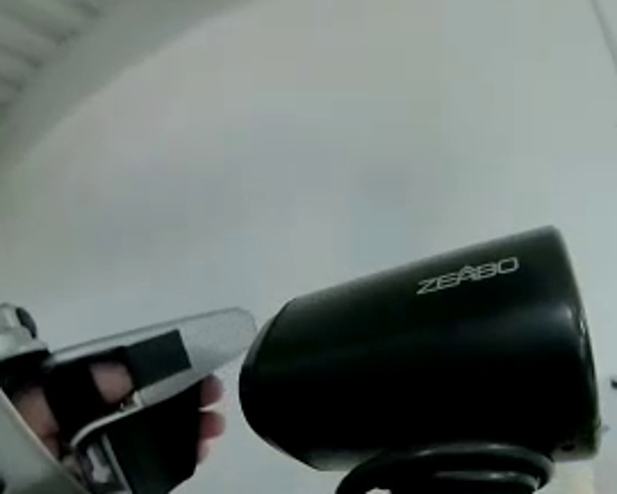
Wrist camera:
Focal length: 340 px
[request] Of the two, the point at (260,180) and the hair dryer at (422,353), which is closest to the camera?
[reply] The hair dryer at (422,353)
[request] Distance from the point at (492,19) to the hair dryer at (422,353)?
[reply] Around 0.99 m
[request] Please give distance of the point at (543,472) from the point at (331,231).
[reply] Around 0.79 m
[request] distance from the point at (356,21) to the point at (260,180)?
[reply] Around 0.49 m
[request] Depth of the point at (492,19) from the viewer?
[reply] Around 0.75 m
[request] What distance is there between the point at (294,117) and the point at (604,360)?
[reply] Around 0.97 m
[request] Is it the case that the point at (356,21) lies farther from the camera than the point at (604,360)? Yes or no?
[reply] Yes
